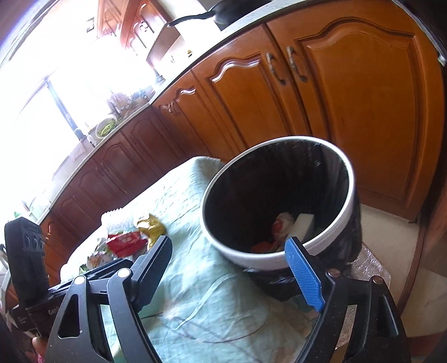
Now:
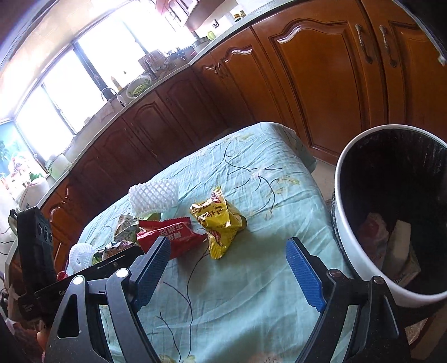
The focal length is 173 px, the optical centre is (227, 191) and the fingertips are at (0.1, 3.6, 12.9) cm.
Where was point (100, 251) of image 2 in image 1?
[86, 263]
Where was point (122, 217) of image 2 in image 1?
[98, 238]
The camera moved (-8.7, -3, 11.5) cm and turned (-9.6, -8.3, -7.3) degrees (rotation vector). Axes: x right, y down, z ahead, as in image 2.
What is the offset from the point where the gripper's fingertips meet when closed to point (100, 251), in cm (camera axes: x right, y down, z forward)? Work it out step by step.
Same point in image 1: (86, 263)
Lens distortion: too large to triangulate
Depth by eye ≈ 22.9 cm
Right of the camera ≈ -22.2 cm
Down from the camera ≈ 10.5 cm
From the fingertips = (right, down, depth) − fingertips = (-22.2, 10.5, 22.9) − (0.1, 3.6, 12.9) = (-22.3, 6.9, 10.0) cm
Between the fingers? no
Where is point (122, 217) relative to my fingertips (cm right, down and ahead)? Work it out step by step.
Same point in image 1: (98, 238)
Lens distortion: too large to triangulate
Depth by eye ≈ 28.9 cm
Right of the camera ≈ -20.5 cm
Down from the camera ≈ 5.1 cm
From the fingertips = (right, down, depth) − fingertips = (-20.5, 5.1, 28.9) − (0.1, 3.6, 12.9) = (-20.6, 1.5, 16.0) cm
Between the fingers? no
